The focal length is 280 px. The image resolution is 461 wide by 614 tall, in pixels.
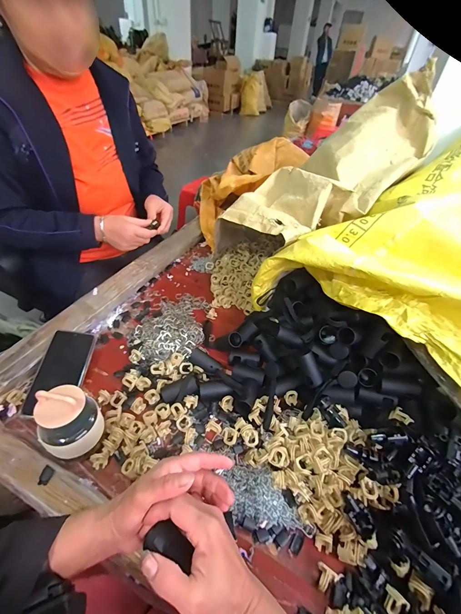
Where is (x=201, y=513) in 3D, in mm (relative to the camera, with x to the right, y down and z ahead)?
(-26, 187, 255)

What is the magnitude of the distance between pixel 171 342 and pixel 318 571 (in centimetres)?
41.4

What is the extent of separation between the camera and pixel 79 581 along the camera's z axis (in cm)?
36.0

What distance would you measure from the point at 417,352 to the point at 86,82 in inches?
33.28

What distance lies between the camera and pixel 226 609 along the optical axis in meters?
0.229

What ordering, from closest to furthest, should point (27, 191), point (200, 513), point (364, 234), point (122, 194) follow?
point (200, 513) < point (364, 234) < point (27, 191) < point (122, 194)

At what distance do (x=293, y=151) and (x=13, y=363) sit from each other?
120.7 cm

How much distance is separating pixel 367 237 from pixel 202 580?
20.97 inches

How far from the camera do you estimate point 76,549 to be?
0.840 feet

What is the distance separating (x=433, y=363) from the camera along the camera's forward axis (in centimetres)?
43.3

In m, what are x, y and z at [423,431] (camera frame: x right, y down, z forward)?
(0.307, 0.198, 0.448)

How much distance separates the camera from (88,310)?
0.603 meters

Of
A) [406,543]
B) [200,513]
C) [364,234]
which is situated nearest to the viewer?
[200,513]

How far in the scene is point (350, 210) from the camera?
577 millimetres

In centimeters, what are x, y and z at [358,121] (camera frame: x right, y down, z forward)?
(33.3, -48.1, 72.9)

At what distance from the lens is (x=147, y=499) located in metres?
0.256

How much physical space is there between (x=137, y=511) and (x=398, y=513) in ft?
1.122

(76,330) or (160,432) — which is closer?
(160,432)

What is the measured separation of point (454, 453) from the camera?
40.5cm

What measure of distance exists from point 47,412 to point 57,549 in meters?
0.161

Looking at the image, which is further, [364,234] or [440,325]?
[364,234]

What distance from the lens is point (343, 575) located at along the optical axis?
35.6 centimetres

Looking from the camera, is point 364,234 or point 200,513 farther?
point 364,234
